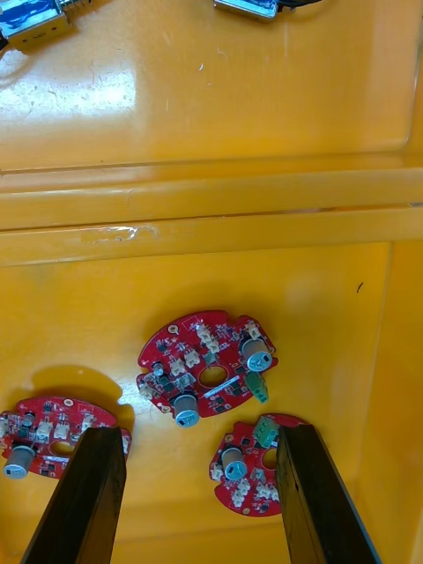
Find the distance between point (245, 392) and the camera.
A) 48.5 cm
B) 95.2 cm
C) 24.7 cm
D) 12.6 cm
C

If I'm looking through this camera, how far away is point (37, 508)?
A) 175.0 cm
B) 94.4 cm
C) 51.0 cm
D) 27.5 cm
D

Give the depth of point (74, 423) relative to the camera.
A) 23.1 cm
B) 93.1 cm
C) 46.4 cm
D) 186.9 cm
A

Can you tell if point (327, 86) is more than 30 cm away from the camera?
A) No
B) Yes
A

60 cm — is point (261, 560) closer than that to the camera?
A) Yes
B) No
A

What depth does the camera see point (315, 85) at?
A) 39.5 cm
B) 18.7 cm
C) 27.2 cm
B

